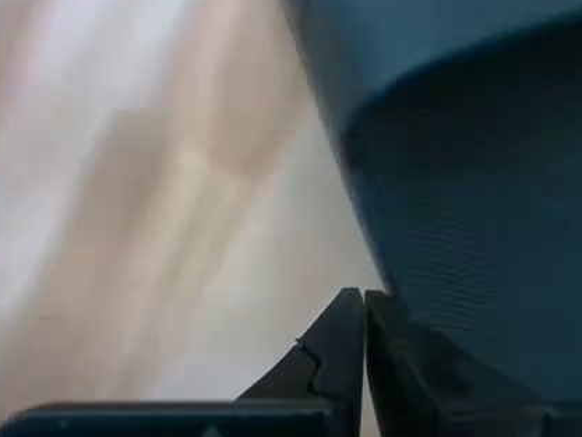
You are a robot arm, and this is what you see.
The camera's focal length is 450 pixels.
[request] How much distance separates the camera from the spot at 27,285? I need it in m. Reply in plain English.
[reply] Somewhere near 0.135 m.
[request] How much distance separates the camera from the spot at 119,372? I need it in m. Reply in plain English.
[reply] Somewhere near 0.136 m.
[request] How much distance separates the camera from the spot at 272,200? I need it in m. Reply in plain English.
[reply] Somewhere near 0.125 m.
[request] How much distance separates the camera from the spot at 441,377? I need it in m. Reply in plain English.
[reply] Somewhere near 0.062 m.
[request] How much distance separates the camera from the spot at 464,81? I need it in m. Reply in plain English.
[reply] Somewhere near 0.116 m.
